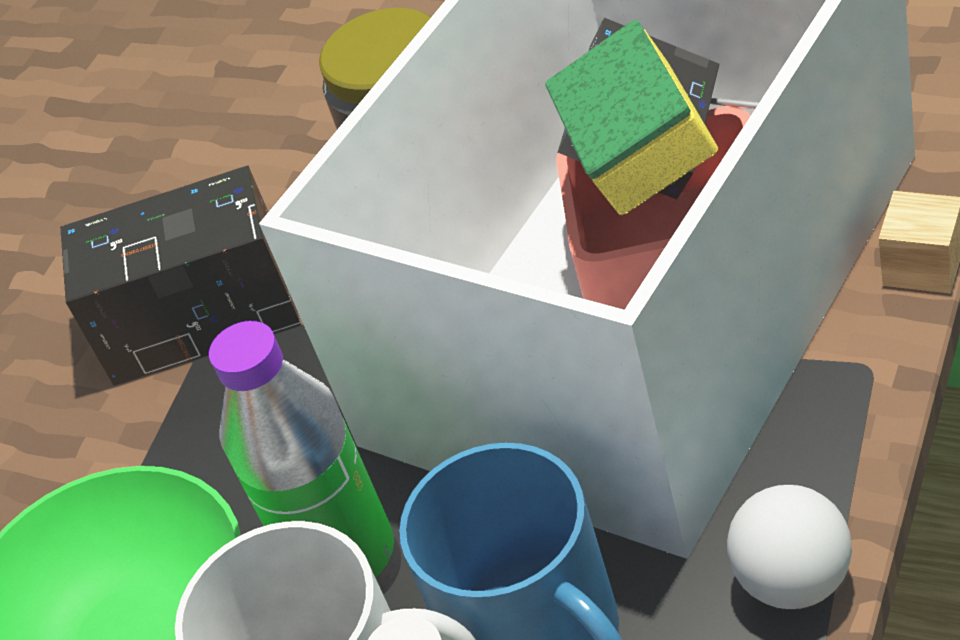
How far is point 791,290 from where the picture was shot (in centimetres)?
87.3

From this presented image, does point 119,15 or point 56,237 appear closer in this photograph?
point 56,237

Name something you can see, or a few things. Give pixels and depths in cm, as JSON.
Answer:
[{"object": "sponge", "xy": [629, 118], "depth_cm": 83.5}, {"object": "ball", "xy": [789, 546], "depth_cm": 77.1}]

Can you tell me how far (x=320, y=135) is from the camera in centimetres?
113.1

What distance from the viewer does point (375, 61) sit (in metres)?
0.982

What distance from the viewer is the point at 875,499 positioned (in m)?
0.841

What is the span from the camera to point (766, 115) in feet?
2.592

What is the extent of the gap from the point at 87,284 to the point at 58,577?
16.7cm

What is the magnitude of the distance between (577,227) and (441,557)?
0.210m

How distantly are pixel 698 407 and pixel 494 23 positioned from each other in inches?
10.27

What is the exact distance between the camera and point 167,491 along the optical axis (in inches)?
35.37

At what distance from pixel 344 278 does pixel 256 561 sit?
0.453ft

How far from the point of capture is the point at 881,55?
903mm

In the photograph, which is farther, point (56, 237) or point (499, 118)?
point (56, 237)

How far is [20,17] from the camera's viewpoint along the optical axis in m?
1.311

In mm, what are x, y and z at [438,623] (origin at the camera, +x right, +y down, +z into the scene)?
(-18, 130, 740)

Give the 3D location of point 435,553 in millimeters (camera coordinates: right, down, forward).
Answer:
(-21, 110, 813)

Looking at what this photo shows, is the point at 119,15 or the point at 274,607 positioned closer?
the point at 274,607
